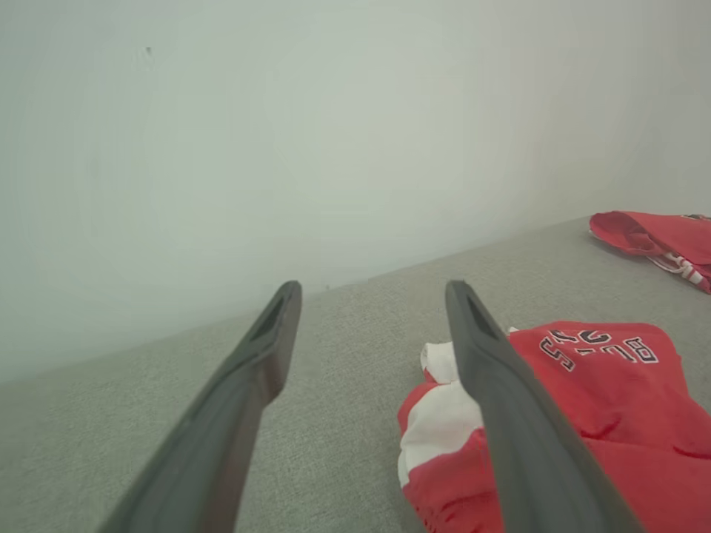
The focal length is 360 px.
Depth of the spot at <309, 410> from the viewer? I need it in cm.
about 24.3cm
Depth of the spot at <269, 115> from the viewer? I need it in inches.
about 17.1in
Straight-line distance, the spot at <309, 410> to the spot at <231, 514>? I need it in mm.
about 187mm
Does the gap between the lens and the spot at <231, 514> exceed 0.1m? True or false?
false
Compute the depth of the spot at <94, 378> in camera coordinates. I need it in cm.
about 29.3cm
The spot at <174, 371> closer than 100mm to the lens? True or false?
false
